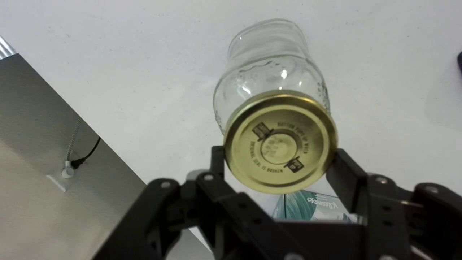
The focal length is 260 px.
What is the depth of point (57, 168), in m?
0.794
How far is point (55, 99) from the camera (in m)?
0.843
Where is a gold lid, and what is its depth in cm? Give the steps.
Pixel: (281, 132)
Endpoints: (223, 141), (337, 141)
Size in the image = 337 - 223 = 114 px
Actual size: about 6.4 cm
Distance from the camera = focal length * actual size / size in the image = 260 * 6.4 / 114 = 14.6 cm
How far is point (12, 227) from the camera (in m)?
0.661
